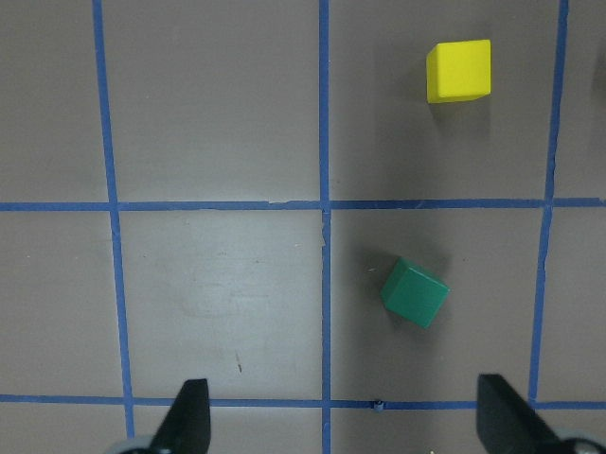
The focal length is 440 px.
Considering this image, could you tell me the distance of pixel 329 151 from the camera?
477mm

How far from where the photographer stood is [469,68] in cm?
41.1

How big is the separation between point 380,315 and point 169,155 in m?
0.299

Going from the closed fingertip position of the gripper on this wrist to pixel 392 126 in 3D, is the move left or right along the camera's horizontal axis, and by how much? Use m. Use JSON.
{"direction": "right", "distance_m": 0.080}

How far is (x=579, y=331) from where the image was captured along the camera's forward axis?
0.499m

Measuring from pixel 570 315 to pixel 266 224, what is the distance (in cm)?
36.0

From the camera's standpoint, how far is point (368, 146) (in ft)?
1.556

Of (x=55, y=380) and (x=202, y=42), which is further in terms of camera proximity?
(x=55, y=380)

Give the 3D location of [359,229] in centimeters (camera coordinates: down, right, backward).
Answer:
(0.4, 5.8, -48.9)

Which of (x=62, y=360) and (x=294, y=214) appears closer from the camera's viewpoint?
(x=294, y=214)

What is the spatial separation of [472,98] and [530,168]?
0.352 ft

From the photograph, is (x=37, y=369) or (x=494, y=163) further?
(x=37, y=369)

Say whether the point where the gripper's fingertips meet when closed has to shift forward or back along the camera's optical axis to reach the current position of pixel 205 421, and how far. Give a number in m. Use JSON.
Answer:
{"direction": "back", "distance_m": 0.020}

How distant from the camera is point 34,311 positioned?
52.0 centimetres

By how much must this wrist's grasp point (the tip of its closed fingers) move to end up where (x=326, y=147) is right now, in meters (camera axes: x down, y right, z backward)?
(-0.145, 0.009, -0.316)

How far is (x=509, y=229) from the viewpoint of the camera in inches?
19.02

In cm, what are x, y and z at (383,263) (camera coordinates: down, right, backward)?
(4.2, 8.7, -49.5)

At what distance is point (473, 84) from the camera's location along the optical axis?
414 mm

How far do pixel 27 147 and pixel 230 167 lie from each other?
0.229 m

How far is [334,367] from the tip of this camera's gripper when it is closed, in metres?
0.373

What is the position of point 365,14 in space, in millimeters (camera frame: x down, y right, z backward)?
(-219, 61, -453)

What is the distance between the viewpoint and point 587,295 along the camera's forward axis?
49.2cm

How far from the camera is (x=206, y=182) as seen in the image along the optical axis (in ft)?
1.599

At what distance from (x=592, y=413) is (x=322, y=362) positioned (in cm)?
32.4

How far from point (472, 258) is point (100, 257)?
0.423 metres
